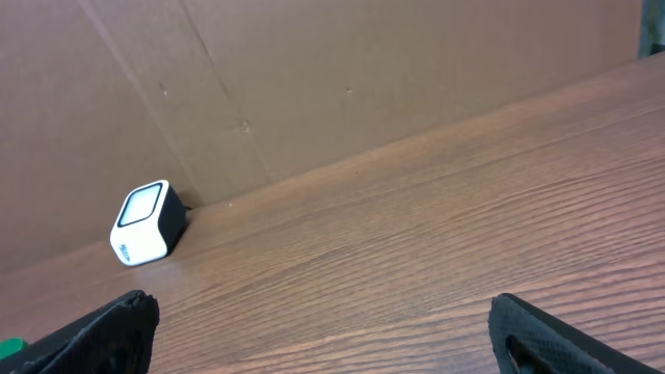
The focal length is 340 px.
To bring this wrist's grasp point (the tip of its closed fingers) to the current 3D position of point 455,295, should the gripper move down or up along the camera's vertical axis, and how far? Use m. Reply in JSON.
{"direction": "down", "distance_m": 0.060}

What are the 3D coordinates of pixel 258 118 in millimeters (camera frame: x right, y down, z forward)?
(-125, -117, 593)

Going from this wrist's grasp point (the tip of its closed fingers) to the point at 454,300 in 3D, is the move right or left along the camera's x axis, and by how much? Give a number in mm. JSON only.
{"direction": "right", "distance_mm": 106}

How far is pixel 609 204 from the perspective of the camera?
1.031ft

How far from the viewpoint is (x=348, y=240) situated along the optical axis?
1.344 ft

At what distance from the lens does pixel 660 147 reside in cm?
35.6

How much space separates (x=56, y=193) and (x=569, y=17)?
3.184 ft

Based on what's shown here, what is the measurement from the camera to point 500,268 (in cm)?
29.6

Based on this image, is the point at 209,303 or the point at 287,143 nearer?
the point at 209,303

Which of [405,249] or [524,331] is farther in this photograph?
[405,249]

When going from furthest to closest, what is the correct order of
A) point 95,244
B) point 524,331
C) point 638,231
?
1. point 95,244
2. point 638,231
3. point 524,331

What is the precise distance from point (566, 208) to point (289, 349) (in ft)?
0.978

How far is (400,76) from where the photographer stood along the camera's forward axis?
559mm

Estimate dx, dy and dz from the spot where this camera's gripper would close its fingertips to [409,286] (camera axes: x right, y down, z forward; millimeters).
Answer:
(76, 60, 221)

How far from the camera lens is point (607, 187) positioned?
1.093ft

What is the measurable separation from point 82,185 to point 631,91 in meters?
0.940

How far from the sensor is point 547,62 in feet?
1.795

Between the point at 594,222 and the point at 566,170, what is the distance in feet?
0.309

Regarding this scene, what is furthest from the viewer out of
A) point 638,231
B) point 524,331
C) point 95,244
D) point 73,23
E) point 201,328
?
point 95,244

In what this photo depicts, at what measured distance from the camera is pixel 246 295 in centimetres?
38.8

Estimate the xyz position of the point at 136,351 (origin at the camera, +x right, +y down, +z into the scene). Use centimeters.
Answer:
(-4.9, 4.3, 8.6)

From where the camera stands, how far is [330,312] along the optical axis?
32.2cm

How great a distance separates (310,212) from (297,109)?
0.194 m

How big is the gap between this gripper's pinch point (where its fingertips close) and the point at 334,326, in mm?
232

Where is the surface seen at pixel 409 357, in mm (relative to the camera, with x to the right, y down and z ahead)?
(62, 132, 256)

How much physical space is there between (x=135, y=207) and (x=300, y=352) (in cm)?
41.8

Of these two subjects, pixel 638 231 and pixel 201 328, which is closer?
pixel 638 231
